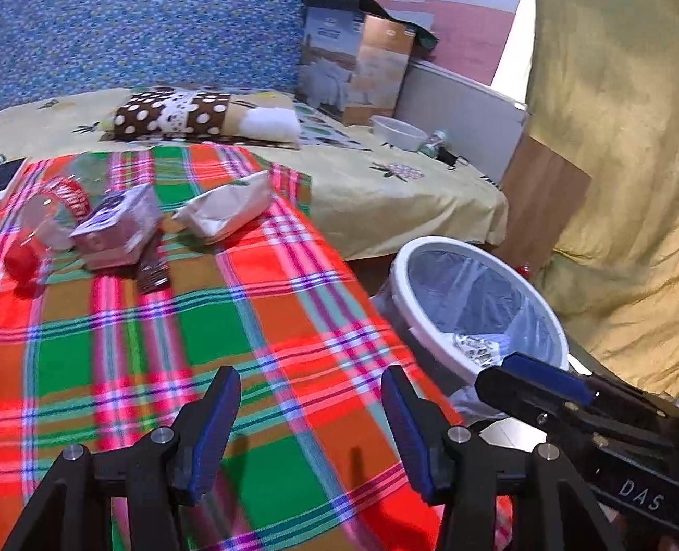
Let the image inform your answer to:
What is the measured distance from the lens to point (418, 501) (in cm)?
14.5

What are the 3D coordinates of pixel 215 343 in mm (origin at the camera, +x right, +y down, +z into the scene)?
(-79, 44, 192)

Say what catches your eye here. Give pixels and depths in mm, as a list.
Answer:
- crumpled purple-and-white carton [119, 229]: 182 mm
- small dark wrapper [153, 271]: 208 mm

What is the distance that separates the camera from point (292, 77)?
1334 millimetres

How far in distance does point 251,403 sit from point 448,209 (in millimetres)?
832

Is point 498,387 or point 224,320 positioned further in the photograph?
point 224,320

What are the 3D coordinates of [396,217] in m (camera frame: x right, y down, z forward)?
(0.141, -0.142, 0.780)

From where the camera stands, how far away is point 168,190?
0.309 m

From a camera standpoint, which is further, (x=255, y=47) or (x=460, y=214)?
(x=255, y=47)

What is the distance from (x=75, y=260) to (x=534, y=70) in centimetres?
136.6

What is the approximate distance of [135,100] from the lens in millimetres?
615

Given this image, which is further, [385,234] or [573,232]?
[573,232]

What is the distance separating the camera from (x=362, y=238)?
30.05 inches

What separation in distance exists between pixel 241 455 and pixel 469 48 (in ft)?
4.937

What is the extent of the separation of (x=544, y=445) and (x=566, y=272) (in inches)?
44.82

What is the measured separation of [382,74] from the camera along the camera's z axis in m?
1.137

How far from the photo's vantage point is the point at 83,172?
28.6cm

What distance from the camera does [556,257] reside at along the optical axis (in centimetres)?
95.2
